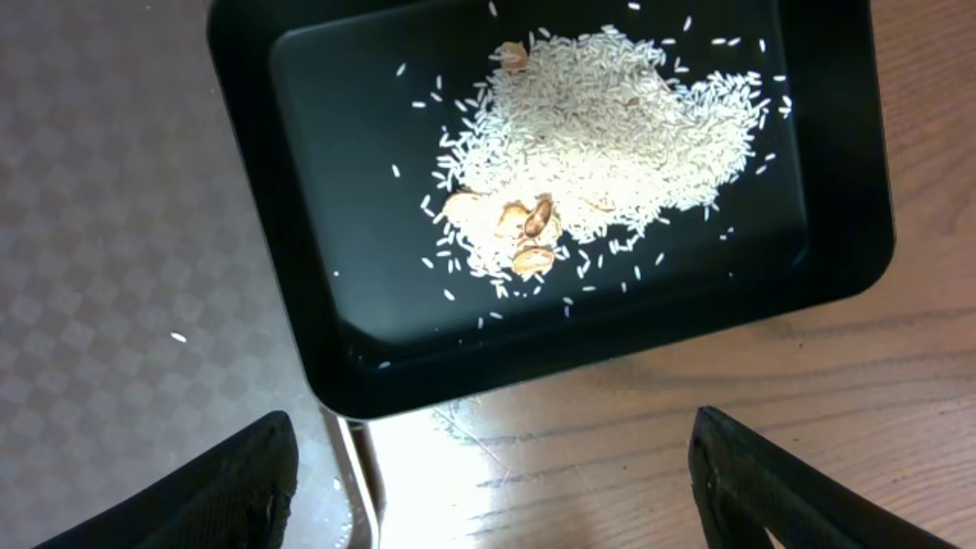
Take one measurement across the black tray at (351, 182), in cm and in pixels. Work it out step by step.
Real size: about 28.1 cm
Edges: (260, 213), (883, 147)
Apparent size = sqrt((883 - 260)^2 + (213 - 147)^2) = 626 px
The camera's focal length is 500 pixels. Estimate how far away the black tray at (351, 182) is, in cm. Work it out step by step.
Distance = focal length * real size / apparent size = 500 * 28.1 / 626 = 22.4 cm
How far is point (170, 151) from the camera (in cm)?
22.9
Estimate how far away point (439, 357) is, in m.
0.25
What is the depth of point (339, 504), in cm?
25.7
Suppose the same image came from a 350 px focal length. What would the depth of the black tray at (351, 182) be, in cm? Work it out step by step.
Distance = focal length * real size / apparent size = 350 * 28.1 / 626 = 15.7 cm
